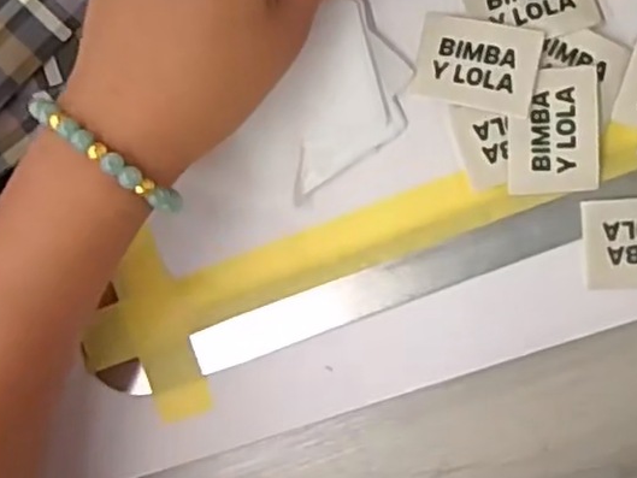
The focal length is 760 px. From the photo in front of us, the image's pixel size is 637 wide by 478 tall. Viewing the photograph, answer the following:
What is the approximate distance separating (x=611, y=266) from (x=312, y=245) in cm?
11.8

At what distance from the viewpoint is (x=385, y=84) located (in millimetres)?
302

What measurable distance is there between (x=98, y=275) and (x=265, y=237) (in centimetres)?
6.9

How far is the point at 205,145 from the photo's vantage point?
0.279 metres

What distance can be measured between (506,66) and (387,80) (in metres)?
0.048

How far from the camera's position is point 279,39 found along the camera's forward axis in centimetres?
27.4

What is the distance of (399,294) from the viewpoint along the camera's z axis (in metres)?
0.314

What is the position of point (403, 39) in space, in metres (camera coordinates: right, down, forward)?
(0.035, -0.081, 0.302)

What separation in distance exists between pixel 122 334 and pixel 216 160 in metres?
0.087

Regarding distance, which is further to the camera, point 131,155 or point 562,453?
point 562,453

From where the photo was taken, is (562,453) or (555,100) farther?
(562,453)

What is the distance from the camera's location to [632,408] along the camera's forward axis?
308mm

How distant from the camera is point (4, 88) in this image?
0.334 meters

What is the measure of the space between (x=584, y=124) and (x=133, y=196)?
0.168 m

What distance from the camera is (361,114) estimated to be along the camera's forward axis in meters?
0.305

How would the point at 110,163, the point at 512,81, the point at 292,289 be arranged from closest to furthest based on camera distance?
the point at 110,163, the point at 512,81, the point at 292,289

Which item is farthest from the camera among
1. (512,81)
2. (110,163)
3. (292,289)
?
(292,289)

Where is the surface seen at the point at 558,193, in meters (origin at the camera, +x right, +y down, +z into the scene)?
(0.093, -0.018, 0.290)

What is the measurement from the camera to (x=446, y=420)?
32.8 centimetres

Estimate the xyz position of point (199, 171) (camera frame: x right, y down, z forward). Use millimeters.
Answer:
(-48, -28, 316)

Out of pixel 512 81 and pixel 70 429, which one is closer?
pixel 512 81

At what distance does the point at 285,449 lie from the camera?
0.342 meters

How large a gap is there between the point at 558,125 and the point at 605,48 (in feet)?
0.115
